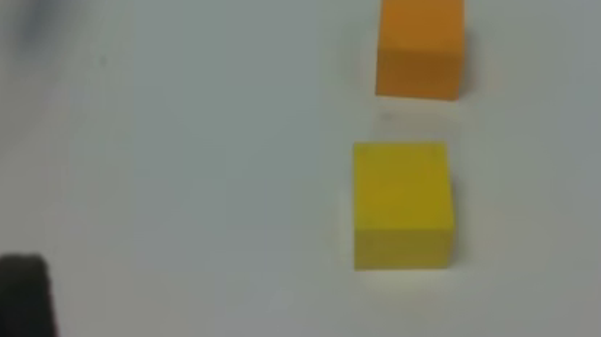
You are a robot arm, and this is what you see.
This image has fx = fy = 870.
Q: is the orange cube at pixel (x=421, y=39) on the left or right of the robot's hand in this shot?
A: Right
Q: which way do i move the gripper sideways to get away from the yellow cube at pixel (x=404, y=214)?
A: Left
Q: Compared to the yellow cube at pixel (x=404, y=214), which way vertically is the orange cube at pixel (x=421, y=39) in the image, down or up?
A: Up
